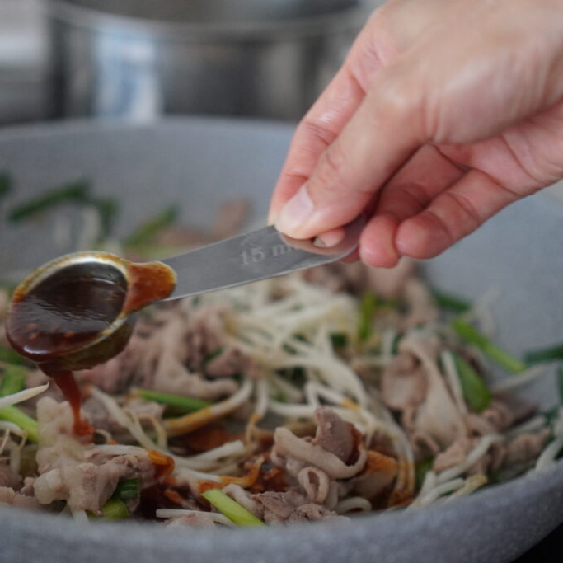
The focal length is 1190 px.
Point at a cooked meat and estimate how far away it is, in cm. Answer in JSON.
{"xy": [78, 463], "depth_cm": 38.6}
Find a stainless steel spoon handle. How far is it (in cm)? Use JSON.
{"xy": [253, 260], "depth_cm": 41.2}
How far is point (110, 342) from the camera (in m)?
0.401
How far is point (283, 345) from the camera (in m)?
0.490
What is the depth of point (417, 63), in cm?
35.5
